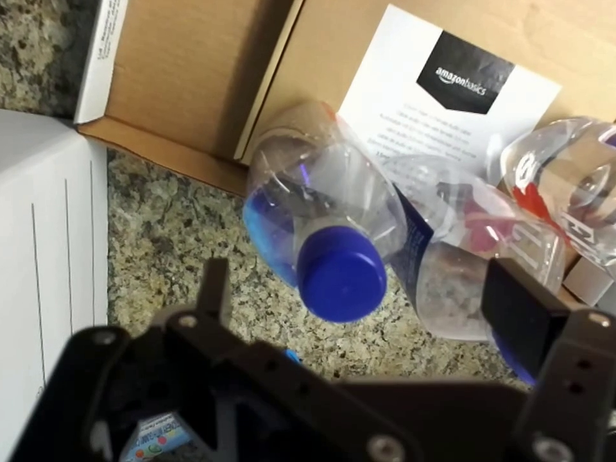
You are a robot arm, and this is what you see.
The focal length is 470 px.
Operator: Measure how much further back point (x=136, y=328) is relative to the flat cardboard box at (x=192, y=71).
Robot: 8.8 cm
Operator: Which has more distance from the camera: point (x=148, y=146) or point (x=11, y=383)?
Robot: point (x=148, y=146)
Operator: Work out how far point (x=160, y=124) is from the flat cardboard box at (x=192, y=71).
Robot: 4.4 cm
